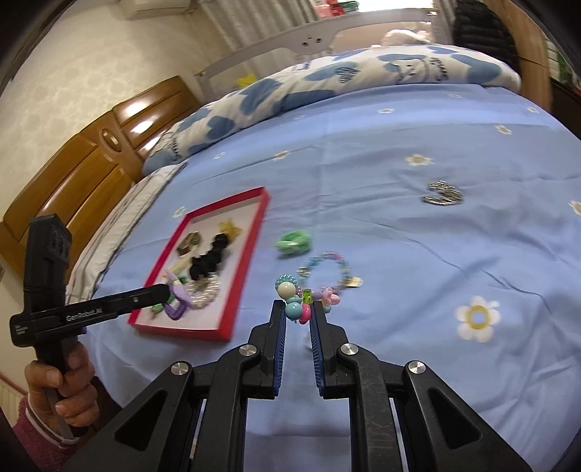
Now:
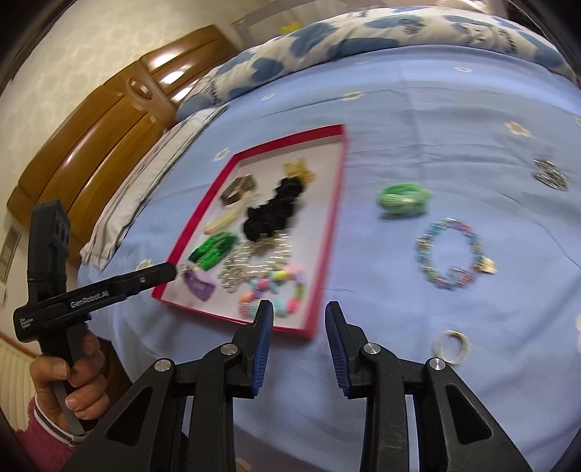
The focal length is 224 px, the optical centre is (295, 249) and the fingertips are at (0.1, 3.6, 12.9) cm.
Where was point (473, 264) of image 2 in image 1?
[340, 282]
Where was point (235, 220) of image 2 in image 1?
[185, 267]
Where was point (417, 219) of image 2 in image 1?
[304, 255]
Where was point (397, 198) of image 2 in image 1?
[285, 243]
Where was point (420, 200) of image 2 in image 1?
[302, 242]
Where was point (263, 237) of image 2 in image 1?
[201, 278]
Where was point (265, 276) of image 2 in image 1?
[202, 304]
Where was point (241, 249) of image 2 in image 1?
[188, 286]
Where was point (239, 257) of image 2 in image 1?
[187, 292]
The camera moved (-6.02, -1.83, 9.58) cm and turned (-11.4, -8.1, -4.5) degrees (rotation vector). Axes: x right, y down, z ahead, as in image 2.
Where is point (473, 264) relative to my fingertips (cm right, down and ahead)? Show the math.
Same point in image 1: (340, 282)
Lens distortion: too large to triangulate
Depth ≈ 13.6 cm
Right of the camera ≈ 14.1 cm
Down from the camera ≈ 1.2 cm
From the fingertips = (right, down, depth) - fingertips = (14.1, 1.2, 13.6) - (0.1, 3.6, 12.9) = (14.0, -2.4, 0.7) cm
Between the fingers? no
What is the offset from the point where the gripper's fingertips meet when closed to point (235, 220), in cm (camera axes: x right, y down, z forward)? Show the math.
Same point in image 1: (185, 267)
Lens distortion: too large to triangulate
Depth ≈ 29.3 cm
Right of the camera ≈ -8.1 cm
Down from the camera ≈ -3.8 cm
From the fingertips = (right, down, depth) - fingertips = (-8.1, -3.8, 29.3) - (0.1, 3.6, 12.9) = (-8.2, -7.4, 16.4) cm
Between the fingers? no
